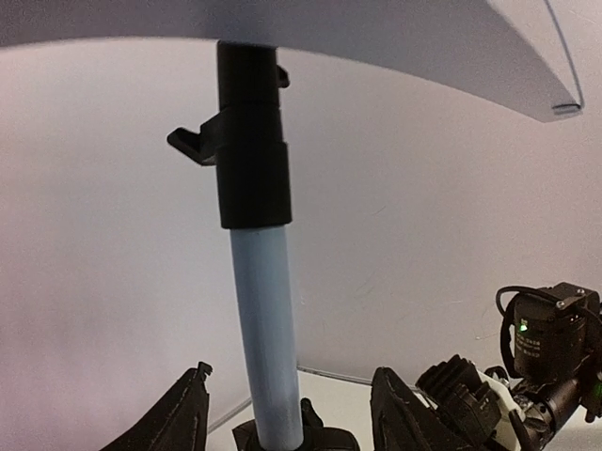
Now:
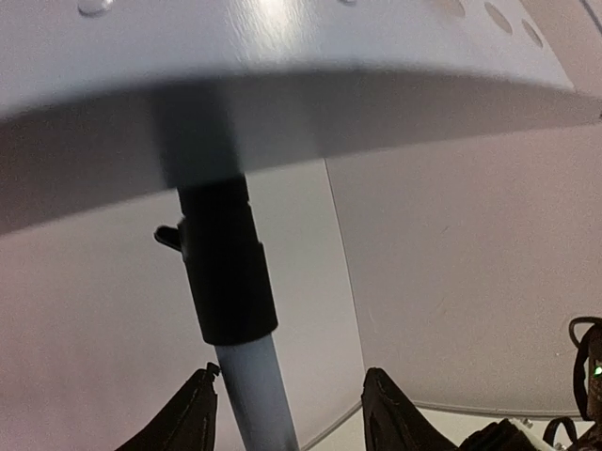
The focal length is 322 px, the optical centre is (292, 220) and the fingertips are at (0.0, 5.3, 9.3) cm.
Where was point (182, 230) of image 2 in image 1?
[209, 128]
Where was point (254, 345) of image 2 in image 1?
[271, 233]
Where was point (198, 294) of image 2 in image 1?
[225, 184]
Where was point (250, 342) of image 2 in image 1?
[269, 228]
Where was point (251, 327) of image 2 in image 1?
[269, 219]
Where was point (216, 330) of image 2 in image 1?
[240, 216]
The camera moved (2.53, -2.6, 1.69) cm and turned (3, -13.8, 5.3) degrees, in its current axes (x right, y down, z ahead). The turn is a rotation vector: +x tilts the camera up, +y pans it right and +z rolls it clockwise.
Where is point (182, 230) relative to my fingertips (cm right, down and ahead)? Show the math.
In image 1: (209, 128)
Lens distortion: small
Corrected for the turn = (209, 128) rotated by (-3, 13.8, -5.3) degrees = (282, 153)
Disparity in x = 282 - 182 = 100 px
Pixels from centre = 282 - 292 = -10 px
Depth = (focal length · move right - pixels from centre · move ahead) / disparity = (322 · 2.53 - (-10) · 1.69) / 100 = (814.66 - (-16.9)) / 100 = 831.56 / 100 = 8.3 cm
Right of the camera = (x - centre x) · depth / focal length = (182 - 292) · 8.3 / 322 = -2.8 cm
Down from the camera = (y - centre y) · depth / focal length = (230 - 220) · 8.3 / 322 = 0.3 cm
Offset = (right, down, depth) - fingertips = (-2.8, 0.3, 8.3) - (0.0, 5.3, 9.3) = (-2.8, -5.0, -1.0) cm
Between the fingers? no
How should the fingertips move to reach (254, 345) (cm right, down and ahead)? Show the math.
In image 1: (271, 233)
Lens distortion: too large to triangulate
Depth ≈ 8.9 cm
Right of the camera ≈ -1.1 cm
Down from the camera ≈ 3.7 cm
Offset = (right, down, depth) - fingertips = (-1.1, 3.7, 8.9) - (0.0, 5.3, 9.3) = (-1.1, -1.6, -0.4) cm
Between the fingers? maybe
